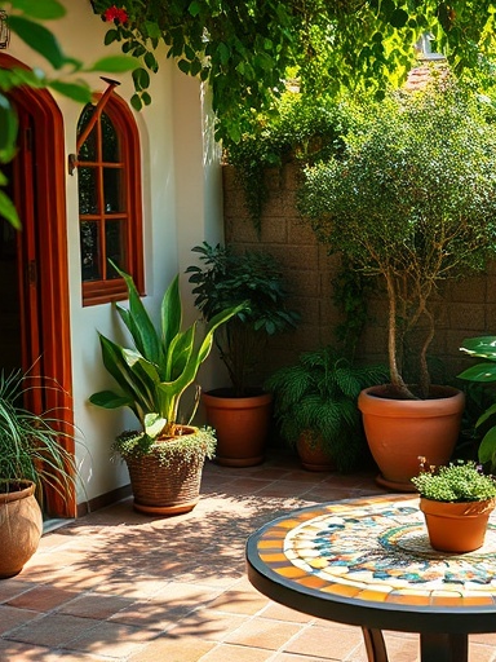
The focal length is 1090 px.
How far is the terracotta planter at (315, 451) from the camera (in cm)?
678.1
